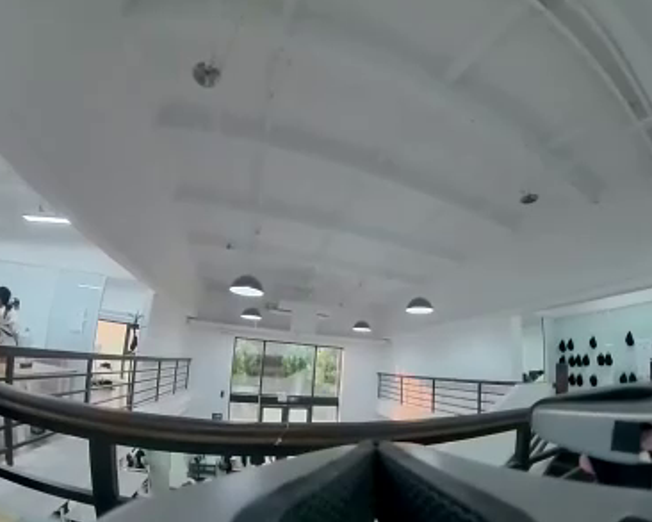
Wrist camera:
Is pixel (x=610, y=285) or pixel (x=166, y=236) the nearer one?
=> pixel (x=610, y=285)
ok so pixel (x=228, y=412) and pixel (x=512, y=214), which one is further away from the camera in this shot
=> pixel (x=228, y=412)
Please tell me the depth of pixel (x=177, y=155) as seen from the camera. In centimeters, please. Number only.
=> 347
How far is pixel (x=228, y=412) from pixel (x=326, y=385) in centimeters? Number only.
=> 268
camera distance: pixel (x=326, y=385) less than pixel (x=303, y=248)? Write 1 for yes and 0 for no.
=> 0
What is the Euclidean distance between pixel (x=166, y=236) and pixel (x=303, y=248) in centimeters? Number only.
=> 247
Distance of pixel (x=177, y=155) relative to pixel (x=512, y=214) in centimeters? Number only.
=> 489
